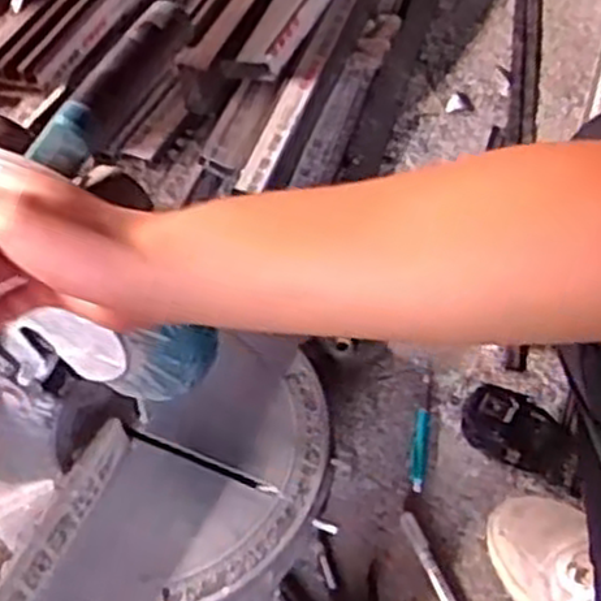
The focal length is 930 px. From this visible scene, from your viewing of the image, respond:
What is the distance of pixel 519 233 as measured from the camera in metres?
0.430

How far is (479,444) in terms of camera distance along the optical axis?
96.7cm

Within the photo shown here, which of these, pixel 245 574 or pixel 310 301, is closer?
pixel 310 301

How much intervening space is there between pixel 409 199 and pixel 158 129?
2.877ft

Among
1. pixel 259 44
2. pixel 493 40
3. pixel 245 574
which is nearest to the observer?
pixel 245 574

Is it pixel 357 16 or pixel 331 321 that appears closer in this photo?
pixel 331 321

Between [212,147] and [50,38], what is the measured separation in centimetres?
26.6

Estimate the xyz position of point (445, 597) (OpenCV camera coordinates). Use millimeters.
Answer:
(136, 279, 876)

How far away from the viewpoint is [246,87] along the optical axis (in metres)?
1.238

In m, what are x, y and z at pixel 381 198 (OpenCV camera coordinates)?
(0.039, -0.049, 0.446)

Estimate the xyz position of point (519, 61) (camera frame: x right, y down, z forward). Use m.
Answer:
(0.319, -0.348, 1.334)

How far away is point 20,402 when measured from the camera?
87.5 centimetres

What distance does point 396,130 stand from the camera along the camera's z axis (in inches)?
49.49

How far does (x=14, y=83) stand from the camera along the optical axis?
1.175 metres

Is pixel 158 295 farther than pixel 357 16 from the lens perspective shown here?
No

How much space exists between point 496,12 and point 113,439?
0.926 m

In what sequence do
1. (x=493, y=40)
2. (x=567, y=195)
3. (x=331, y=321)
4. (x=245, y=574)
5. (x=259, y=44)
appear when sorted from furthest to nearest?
1. (x=493, y=40)
2. (x=259, y=44)
3. (x=245, y=574)
4. (x=331, y=321)
5. (x=567, y=195)

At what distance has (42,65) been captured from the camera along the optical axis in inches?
46.86

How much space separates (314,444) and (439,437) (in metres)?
0.160

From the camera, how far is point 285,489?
2.856 feet

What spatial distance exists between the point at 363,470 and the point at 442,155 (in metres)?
0.487

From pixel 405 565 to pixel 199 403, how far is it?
9.95 inches

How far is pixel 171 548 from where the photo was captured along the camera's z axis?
83.8 centimetres
